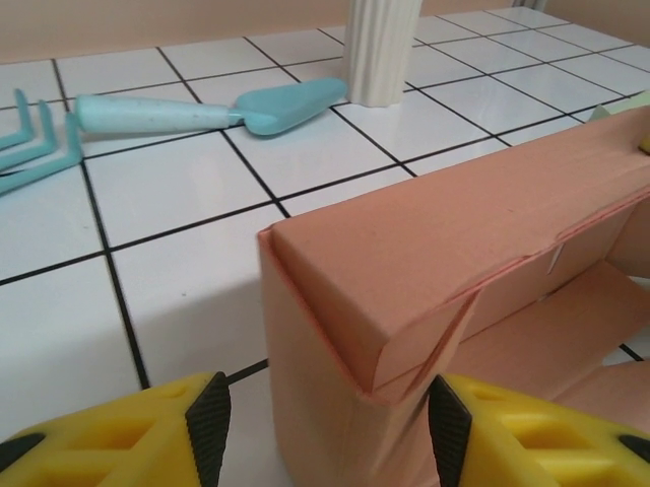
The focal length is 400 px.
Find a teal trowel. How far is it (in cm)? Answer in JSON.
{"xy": [271, 111], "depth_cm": 32.4}
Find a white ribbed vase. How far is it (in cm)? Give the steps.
Position in the image: (380, 30)
Edge pixels: (346, 45), (410, 55)
Span in pixels = sqrt((410 - 346)^2 + (55 - 45)^2) = 65 px
Physical span ≈ 5.4 cm
Depth = focal length * physical span / span in pixels = 400 * 5.4 / 65 = 33.2 cm
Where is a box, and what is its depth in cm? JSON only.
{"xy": [483, 268], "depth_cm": 7.1}
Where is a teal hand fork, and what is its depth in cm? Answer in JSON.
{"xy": [16, 156], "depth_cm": 26.4}
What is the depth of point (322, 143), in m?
0.31
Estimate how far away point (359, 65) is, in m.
0.33
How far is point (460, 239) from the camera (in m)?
0.08
